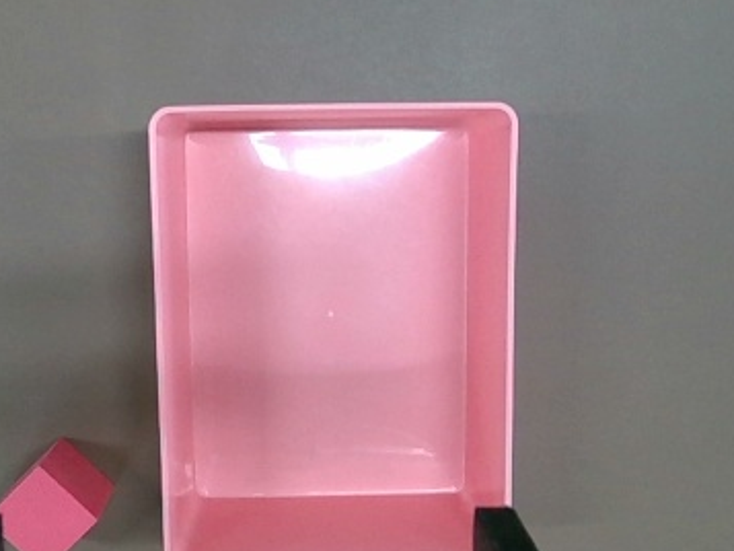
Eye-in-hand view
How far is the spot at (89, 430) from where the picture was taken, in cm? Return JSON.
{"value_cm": 63.1}
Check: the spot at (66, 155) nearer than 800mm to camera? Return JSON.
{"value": true}
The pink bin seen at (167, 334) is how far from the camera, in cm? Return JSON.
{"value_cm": 54.0}
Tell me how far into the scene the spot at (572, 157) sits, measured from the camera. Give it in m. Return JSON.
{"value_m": 0.629}
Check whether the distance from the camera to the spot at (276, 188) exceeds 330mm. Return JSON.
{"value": true}
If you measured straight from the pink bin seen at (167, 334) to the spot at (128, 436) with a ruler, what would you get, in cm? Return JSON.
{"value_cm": 14.2}
